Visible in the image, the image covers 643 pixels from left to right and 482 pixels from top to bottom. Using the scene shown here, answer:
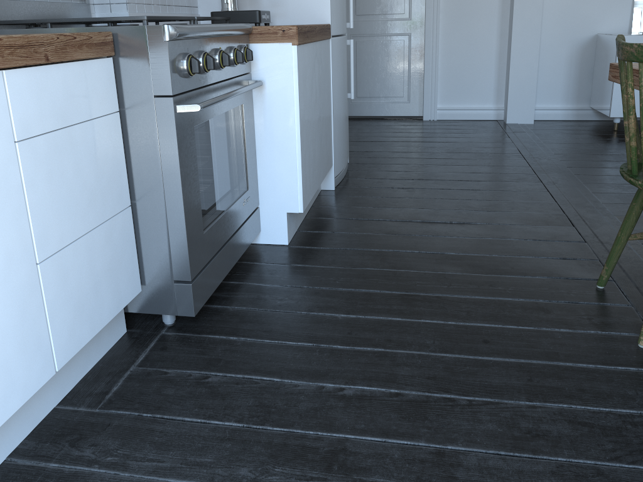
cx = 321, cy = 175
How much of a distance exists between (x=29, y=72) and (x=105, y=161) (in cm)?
34

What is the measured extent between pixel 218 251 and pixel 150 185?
0.39 meters

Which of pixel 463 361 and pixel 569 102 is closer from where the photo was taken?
pixel 463 361

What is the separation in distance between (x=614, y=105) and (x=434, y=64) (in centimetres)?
148

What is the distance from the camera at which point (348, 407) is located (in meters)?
1.32

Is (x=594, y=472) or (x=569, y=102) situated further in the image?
(x=569, y=102)

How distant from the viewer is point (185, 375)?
1454mm

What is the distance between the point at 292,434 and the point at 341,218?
1.41m

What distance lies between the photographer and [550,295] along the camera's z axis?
1.81 meters

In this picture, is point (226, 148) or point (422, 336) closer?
point (422, 336)

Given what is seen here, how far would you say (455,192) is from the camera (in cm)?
291

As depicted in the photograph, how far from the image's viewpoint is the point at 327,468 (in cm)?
114

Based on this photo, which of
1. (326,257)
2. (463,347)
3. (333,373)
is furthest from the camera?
(326,257)

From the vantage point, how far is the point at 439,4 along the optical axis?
15.6 ft

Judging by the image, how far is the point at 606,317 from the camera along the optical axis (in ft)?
5.51

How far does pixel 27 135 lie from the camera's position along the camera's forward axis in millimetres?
1137

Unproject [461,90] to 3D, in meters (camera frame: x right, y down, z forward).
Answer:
(1.26, -0.76, 4.95)

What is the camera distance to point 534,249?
2.18m

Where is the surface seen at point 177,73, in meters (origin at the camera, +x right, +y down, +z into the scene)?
(-0.39, -0.27, 1.48)

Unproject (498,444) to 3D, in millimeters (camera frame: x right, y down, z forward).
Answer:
(382, 580, 1192)

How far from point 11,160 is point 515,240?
6.13 feet

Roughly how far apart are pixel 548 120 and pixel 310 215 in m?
3.10

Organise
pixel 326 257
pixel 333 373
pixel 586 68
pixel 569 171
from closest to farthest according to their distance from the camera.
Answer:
pixel 333 373 < pixel 326 257 < pixel 569 171 < pixel 586 68
